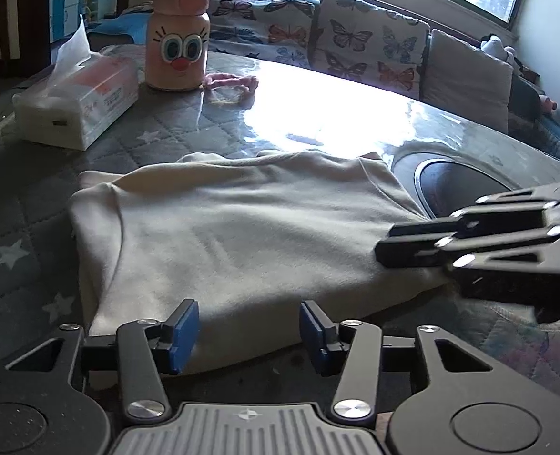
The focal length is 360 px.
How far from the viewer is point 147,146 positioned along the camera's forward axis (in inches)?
12.56

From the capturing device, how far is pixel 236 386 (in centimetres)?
17.5

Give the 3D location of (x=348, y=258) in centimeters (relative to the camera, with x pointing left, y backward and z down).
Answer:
(-4.5, -22.9, 2.0)

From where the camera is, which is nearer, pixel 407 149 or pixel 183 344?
pixel 183 344

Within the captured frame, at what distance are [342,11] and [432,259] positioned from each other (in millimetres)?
1835

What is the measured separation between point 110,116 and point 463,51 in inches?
80.62

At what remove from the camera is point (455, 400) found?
6.0 centimetres

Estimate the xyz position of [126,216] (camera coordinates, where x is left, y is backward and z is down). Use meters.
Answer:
(0.100, -0.218, -0.007)

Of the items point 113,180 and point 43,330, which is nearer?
point 43,330

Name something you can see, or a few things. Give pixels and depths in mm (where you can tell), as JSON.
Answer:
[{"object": "tissue pack", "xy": [80, 106], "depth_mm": 262}, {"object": "cream garment", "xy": [247, 239], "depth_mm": 224}, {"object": "quilted grey table cover", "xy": [170, 135], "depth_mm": 343}, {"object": "pink hair tie", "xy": [229, 79]}, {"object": "round black hotplate", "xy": [461, 187], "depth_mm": 416}, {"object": "pink cartoon-faced bottle", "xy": [178, 35], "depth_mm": 370}]

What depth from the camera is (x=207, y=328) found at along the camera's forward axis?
0.558 ft

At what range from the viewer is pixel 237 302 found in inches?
7.21

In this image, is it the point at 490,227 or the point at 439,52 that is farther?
the point at 439,52

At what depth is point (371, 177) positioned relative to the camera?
0.318 metres

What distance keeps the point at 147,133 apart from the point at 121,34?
1107mm

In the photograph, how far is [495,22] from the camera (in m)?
2.255

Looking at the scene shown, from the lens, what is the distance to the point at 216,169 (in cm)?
27.1

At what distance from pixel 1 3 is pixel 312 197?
272.0cm
